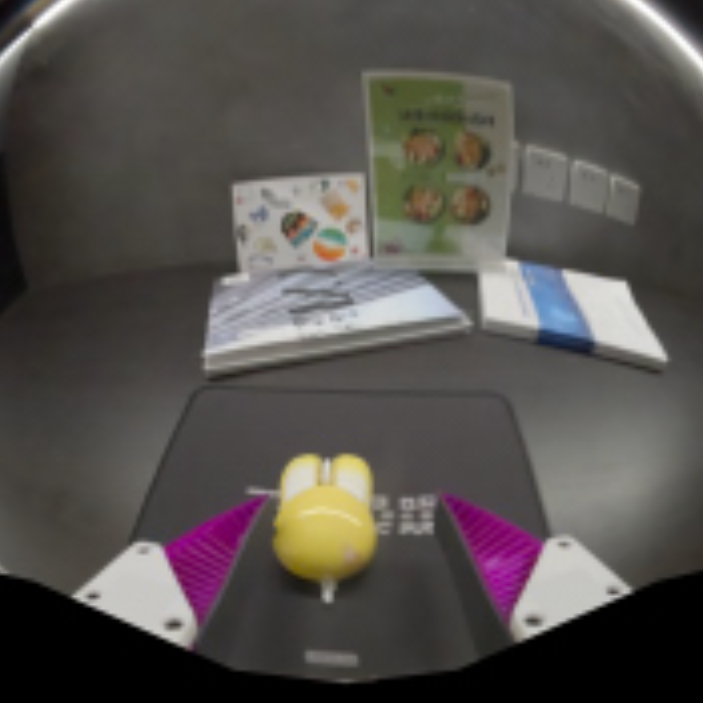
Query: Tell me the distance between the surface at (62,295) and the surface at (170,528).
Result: approximately 64.4 cm
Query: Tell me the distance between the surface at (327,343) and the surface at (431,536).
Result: approximately 22.3 cm
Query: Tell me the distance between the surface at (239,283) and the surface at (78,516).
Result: approximately 38.8 cm
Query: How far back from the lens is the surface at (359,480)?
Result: approximately 20.2 cm
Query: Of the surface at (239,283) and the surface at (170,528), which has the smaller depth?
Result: the surface at (170,528)
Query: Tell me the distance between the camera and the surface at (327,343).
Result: approximately 36.7 cm
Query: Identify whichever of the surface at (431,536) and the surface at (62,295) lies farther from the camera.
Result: the surface at (62,295)
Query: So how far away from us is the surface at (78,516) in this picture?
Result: approximately 19.1 cm
